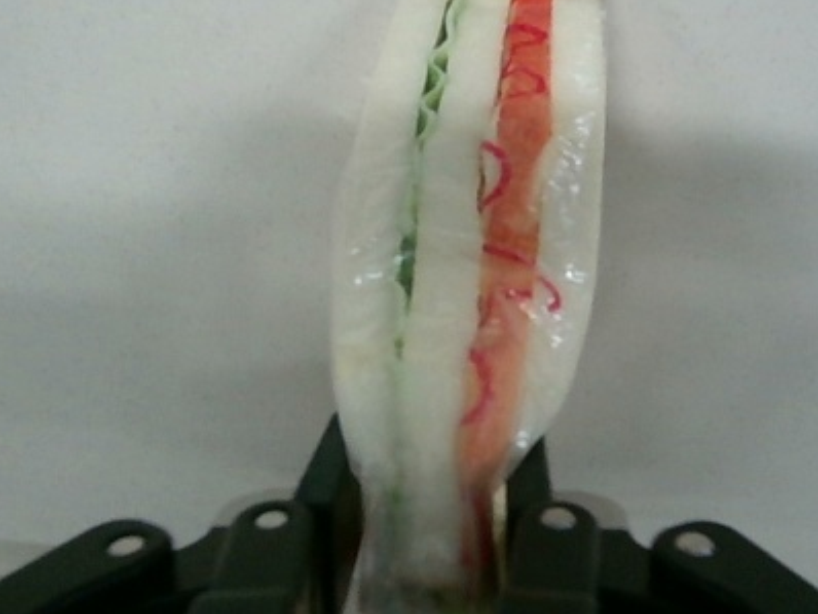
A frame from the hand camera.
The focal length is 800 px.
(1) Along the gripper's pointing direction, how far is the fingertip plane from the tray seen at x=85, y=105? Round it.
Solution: Still 5 centimeters.
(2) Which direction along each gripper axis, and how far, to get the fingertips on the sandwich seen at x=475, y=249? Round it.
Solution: 1 centimeter to the right, 5 centimeters up and 2 centimeters back to reach the sandwich seen at x=475, y=249.
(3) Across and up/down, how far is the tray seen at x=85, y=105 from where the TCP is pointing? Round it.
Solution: 9 centimeters to the left and 7 centimeters up, roughly.
